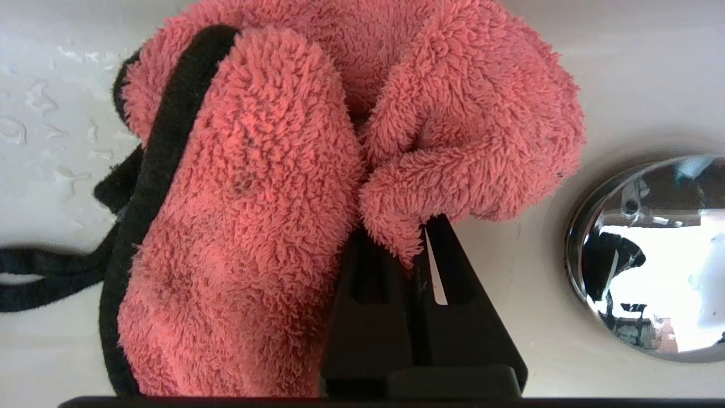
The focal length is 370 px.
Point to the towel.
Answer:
[272, 170]

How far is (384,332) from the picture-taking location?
75 mm

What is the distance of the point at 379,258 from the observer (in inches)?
3.91

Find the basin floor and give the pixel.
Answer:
(39, 114)

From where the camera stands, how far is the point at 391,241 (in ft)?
0.33
